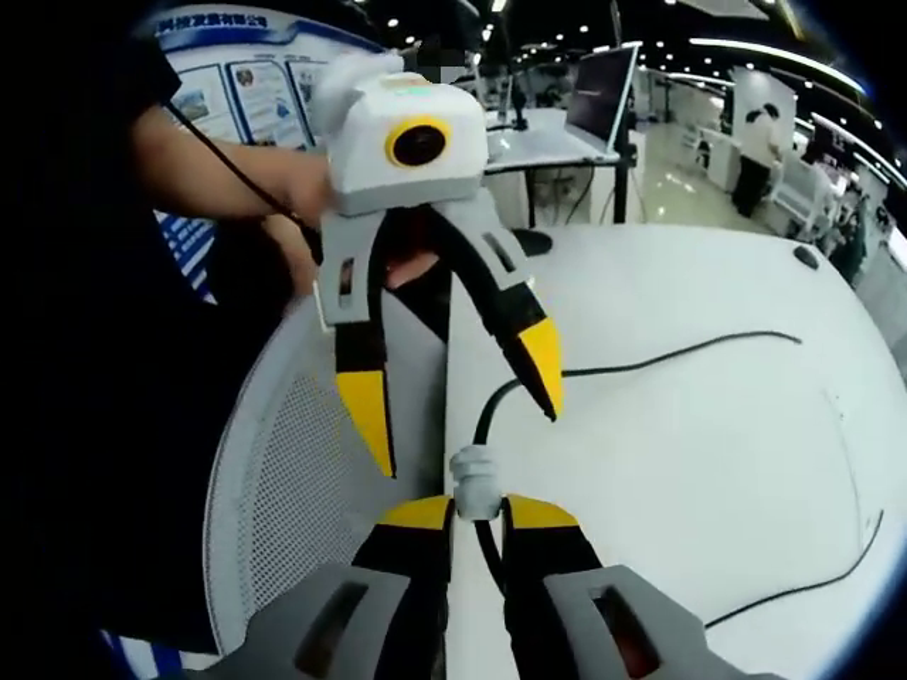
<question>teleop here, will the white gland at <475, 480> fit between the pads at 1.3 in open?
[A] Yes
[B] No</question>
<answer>A</answer>
